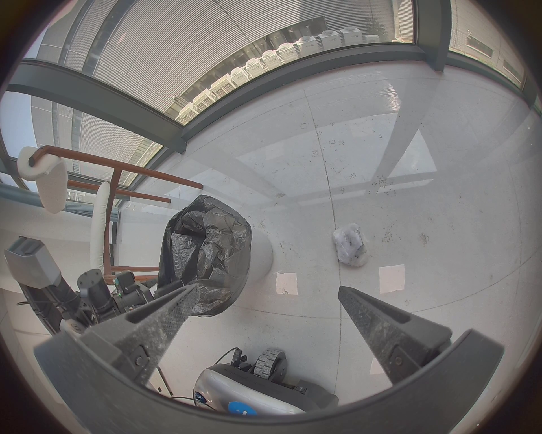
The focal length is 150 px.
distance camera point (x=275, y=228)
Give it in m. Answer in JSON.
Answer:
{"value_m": 0.486}
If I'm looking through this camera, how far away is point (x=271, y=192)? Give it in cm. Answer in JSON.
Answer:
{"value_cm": 51.1}
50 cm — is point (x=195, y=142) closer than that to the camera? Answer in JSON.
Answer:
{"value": false}
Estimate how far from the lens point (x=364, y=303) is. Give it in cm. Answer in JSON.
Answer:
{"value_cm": 6.5}
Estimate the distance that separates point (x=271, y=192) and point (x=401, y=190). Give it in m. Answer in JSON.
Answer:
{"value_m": 0.413}
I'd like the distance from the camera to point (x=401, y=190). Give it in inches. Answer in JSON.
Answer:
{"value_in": 12.7}
